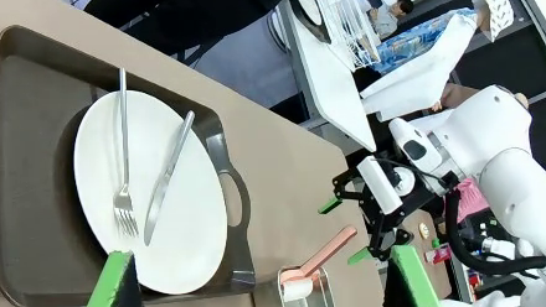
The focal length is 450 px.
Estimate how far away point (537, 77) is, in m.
3.719
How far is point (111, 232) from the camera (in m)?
0.449
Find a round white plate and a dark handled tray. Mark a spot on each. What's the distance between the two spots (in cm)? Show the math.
Round white plate: at (181, 258), depth ≈ 52.4 cm
Dark handled tray: at (50, 258), depth ≈ 38.3 cm
Offset in the image plane ≈ 10.9 cm
Depth offset = 52.4 − 38.3 = 14.1 cm
Total distance = √(offset in the image plane² + depth offset²) = √(10.9² + 14.1²) = 17.8 cm
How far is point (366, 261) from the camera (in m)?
1.138
